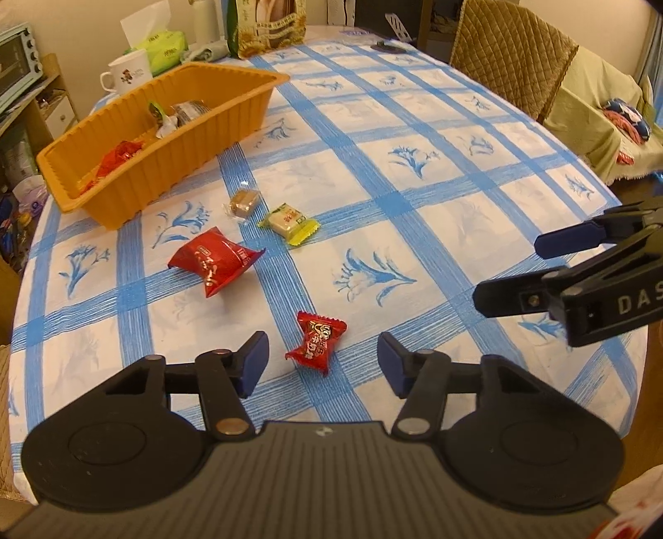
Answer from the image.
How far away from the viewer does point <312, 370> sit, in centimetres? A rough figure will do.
18 centimetres
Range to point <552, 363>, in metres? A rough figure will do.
0.18 metres
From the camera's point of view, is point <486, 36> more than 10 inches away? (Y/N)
Y
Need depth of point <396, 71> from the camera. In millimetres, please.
497 millimetres
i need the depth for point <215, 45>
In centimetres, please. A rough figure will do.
53 centimetres
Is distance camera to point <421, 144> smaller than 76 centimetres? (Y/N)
Y
